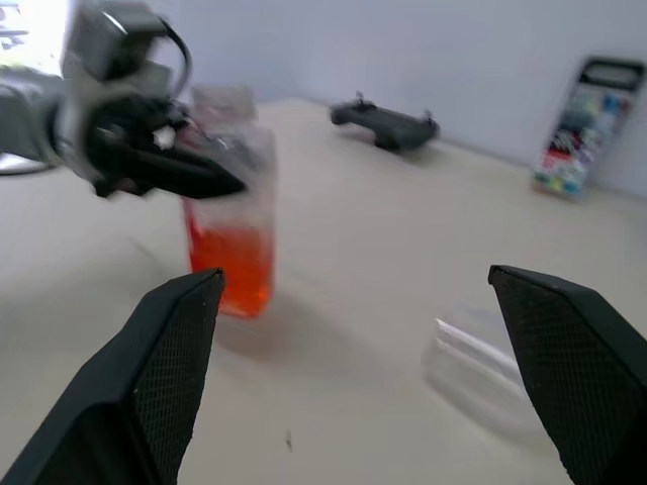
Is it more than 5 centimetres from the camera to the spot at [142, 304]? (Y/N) Y.
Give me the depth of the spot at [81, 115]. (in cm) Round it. 26 centimetres.
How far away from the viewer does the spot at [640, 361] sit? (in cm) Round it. 6 centimetres.
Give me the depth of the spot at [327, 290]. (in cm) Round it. 39 centimetres.
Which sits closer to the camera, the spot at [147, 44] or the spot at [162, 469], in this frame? The spot at [162, 469].
